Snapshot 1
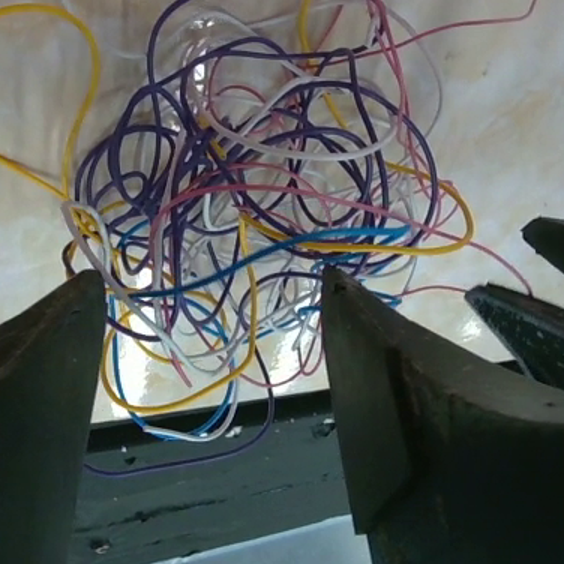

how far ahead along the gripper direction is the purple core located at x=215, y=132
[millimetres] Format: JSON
{"answer_mm": 73}
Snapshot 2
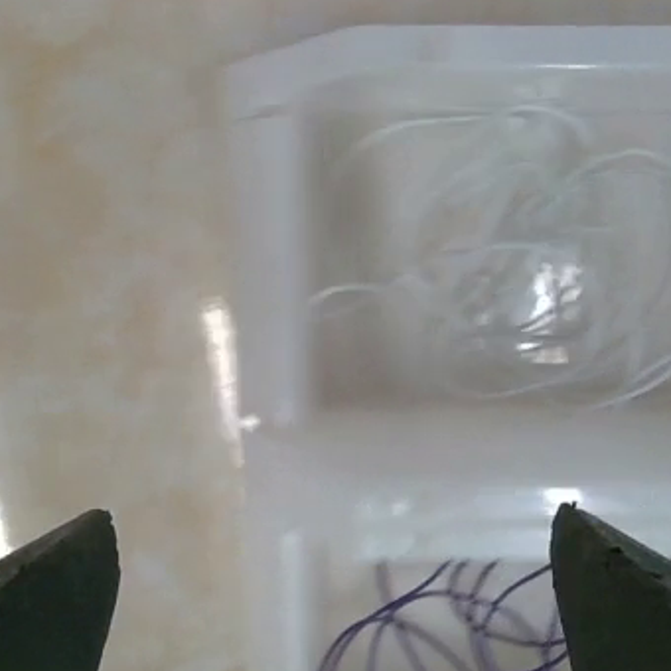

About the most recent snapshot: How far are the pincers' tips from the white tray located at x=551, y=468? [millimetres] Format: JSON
{"answer_mm": 82}
